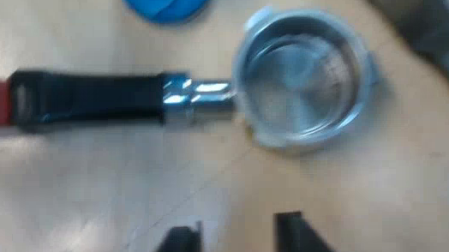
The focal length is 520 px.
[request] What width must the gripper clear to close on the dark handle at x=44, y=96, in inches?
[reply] approx. 0.8in
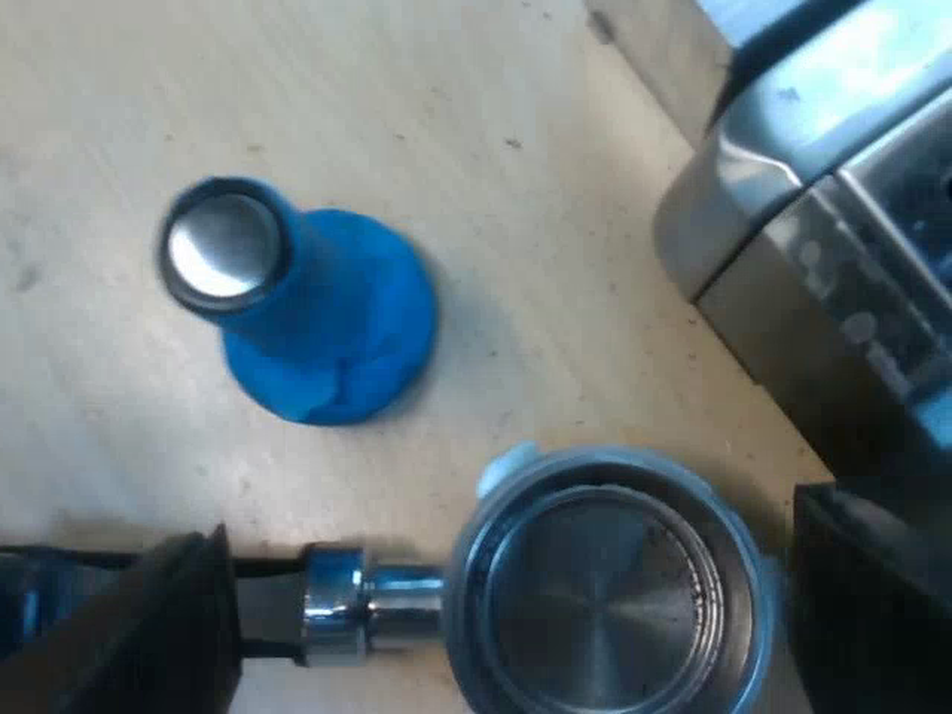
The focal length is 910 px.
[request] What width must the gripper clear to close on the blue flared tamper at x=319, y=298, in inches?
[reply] approx. 1.8in
